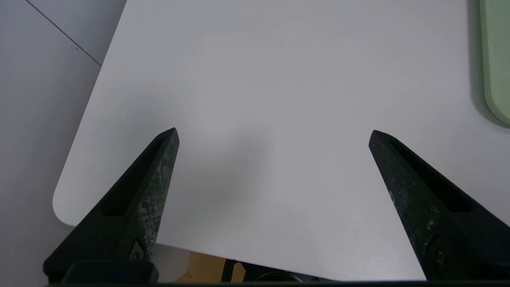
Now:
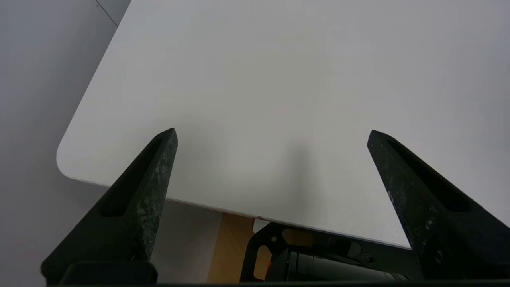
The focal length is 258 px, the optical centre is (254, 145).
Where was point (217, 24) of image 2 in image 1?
[193, 78]
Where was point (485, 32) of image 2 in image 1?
[413, 102]
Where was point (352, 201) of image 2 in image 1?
[304, 246]
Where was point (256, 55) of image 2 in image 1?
[229, 112]
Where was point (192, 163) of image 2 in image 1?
[176, 214]
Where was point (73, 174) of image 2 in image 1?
[69, 223]
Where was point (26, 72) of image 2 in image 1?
[13, 127]
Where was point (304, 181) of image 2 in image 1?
[267, 230]
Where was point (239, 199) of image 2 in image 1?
[216, 245]
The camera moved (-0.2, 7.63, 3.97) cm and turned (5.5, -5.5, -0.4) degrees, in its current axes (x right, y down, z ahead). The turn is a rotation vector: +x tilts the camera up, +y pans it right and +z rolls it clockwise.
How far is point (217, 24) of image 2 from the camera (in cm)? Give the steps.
In image 1: (193, 78)
Lens distortion: small
With the camera's turn undone = (193, 78) rotated by (-5.5, 5.5, 0.4) degrees = (220, 104)
Disparity in y = 104 - 24 = 80 px
Pixels from centre = 104 - 145 = -41 px
Depth = (focal length * move down - pixels from centre * move ahead) / disparity = (258 * 7.63 - (-41) * 3.97) / 80 = (1968.54 - (-162.77)) / 80 = 2131.31 / 80 = 26.6 cm
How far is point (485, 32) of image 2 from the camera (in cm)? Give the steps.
In image 1: (413, 102)
Lens distortion: small
With the camera's turn undone = (413, 102) rotated by (-5.5, 5.5, 0.4) degrees = (448, 126)
Disparity in y = 126 - 32 = 94 px
Pixels from centre = 126 - 145 = -19 px
Depth = (focal length * move down - pixels from centre * move ahead) / disparity = (258 * 7.63 - (-19) * 3.97) / 94 = (1968.54 - (-75.43)) / 94 = 2043.97 / 94 = 21.7 cm
